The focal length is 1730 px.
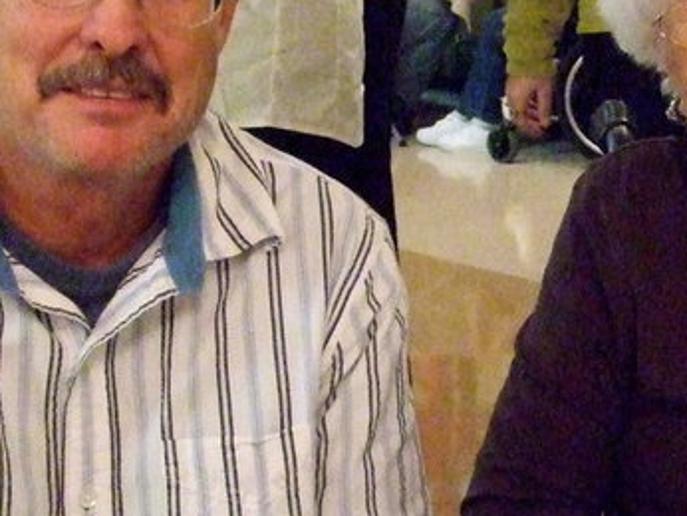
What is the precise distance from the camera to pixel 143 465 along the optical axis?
1.32m

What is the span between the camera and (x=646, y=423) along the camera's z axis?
1577 mm

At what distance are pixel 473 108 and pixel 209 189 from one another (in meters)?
5.07

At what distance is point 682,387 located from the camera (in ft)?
5.08

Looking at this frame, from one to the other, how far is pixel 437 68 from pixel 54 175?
5428 mm

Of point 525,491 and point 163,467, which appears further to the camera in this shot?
point 525,491

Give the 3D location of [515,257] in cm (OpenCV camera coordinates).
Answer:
(46, 0, 466)

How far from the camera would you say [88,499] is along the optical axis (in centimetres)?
131

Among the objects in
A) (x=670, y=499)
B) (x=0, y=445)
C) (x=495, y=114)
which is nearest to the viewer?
(x=0, y=445)

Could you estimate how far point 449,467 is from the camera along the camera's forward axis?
328cm

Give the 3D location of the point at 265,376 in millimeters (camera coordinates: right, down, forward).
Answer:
(-61, 92, 1356)

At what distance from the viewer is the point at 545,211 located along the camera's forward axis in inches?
206

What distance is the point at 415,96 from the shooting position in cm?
658

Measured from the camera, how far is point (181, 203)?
4.56 feet

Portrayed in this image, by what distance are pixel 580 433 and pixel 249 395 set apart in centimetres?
37

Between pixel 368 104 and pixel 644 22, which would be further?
pixel 368 104

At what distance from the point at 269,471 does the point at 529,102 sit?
141 centimetres

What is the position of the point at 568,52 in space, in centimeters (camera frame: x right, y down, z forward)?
(76, -70, 583)

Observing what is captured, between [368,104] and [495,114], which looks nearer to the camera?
[368,104]

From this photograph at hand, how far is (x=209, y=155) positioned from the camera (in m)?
1.44

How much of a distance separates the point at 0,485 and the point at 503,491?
1.60 ft

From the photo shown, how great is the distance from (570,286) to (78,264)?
0.48 metres

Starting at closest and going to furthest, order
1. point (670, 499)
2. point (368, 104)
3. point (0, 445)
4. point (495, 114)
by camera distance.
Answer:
point (0, 445) < point (670, 499) < point (368, 104) < point (495, 114)
